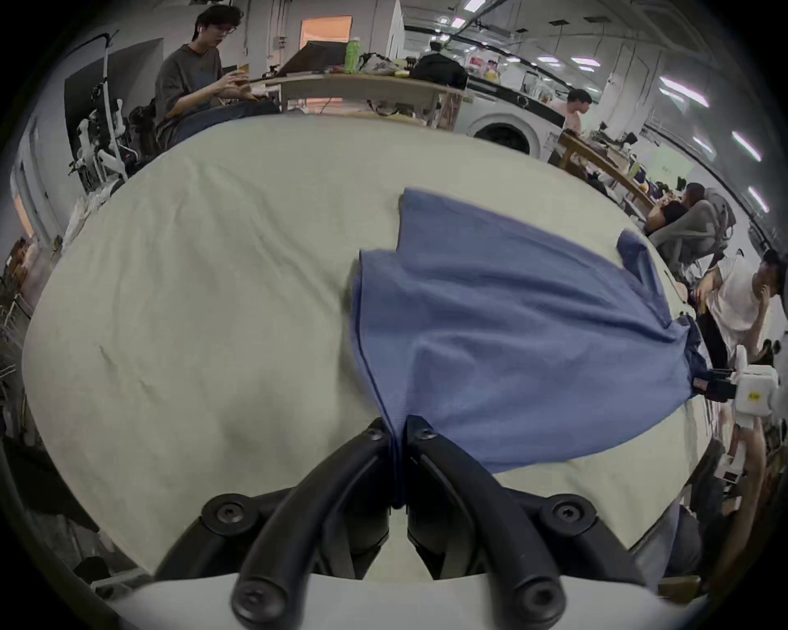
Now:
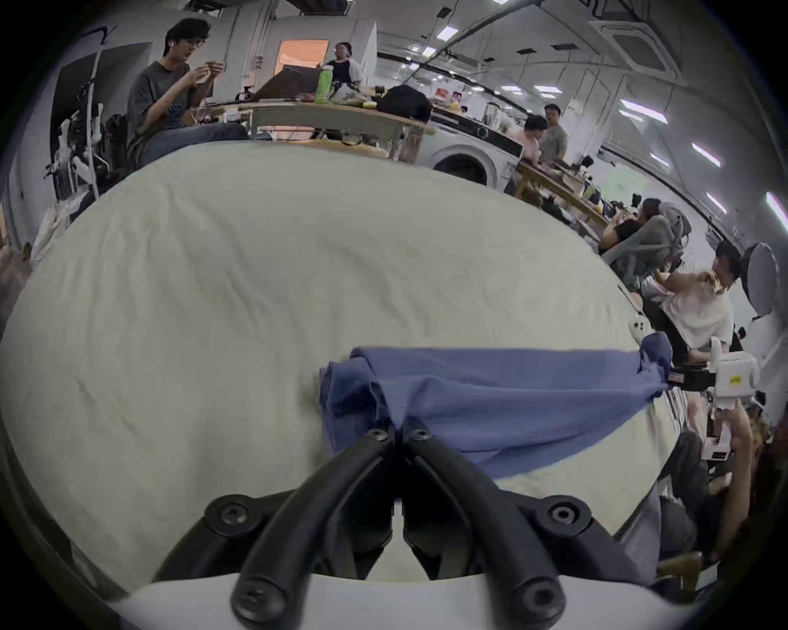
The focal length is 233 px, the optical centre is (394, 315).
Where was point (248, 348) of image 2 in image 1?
[277, 308]
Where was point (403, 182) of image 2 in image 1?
[442, 148]
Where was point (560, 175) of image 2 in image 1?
[604, 149]
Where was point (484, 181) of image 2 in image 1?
[527, 151]
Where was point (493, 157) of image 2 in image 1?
[535, 127]
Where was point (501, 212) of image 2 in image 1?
[543, 181]
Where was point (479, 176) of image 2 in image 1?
[521, 146]
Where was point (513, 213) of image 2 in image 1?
[556, 183]
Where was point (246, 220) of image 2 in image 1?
[279, 185]
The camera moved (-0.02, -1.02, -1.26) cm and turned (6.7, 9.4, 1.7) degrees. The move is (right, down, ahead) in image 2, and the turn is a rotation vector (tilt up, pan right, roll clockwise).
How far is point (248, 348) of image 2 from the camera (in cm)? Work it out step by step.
Same point in image 1: (277, 308)
Lens distortion: too large to triangulate
Depth by eye ~ 16.3 cm
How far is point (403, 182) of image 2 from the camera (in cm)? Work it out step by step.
Same point in image 1: (442, 148)
Lens distortion: too large to triangulate
Depth by eye ~ 55.0 cm
